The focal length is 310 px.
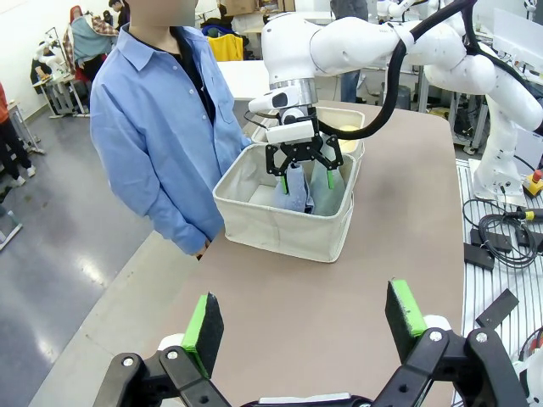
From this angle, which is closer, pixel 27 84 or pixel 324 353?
pixel 324 353

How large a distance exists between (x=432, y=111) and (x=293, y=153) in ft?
8.395

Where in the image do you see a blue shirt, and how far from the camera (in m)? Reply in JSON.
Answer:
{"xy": [165, 127], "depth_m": 0.614}

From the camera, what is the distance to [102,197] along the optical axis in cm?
245.5

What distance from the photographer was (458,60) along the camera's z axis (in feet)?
1.599

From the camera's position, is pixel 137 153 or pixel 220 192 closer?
pixel 137 153

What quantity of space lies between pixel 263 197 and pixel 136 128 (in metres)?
0.383

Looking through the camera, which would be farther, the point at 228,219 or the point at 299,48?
the point at 228,219

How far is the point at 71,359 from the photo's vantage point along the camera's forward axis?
53.61 inches

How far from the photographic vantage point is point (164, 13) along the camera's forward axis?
1.674 ft

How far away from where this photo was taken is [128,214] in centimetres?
224.0

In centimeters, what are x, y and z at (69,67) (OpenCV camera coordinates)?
(-262.2, -181.8, 310.6)

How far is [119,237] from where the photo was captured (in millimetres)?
2067

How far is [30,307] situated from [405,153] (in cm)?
246.5

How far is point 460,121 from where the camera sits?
240.3cm

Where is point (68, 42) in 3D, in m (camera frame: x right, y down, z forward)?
(-2.442, -1.984, 2.760)

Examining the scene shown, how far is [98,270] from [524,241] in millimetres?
2312

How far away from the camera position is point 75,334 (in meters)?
1.496
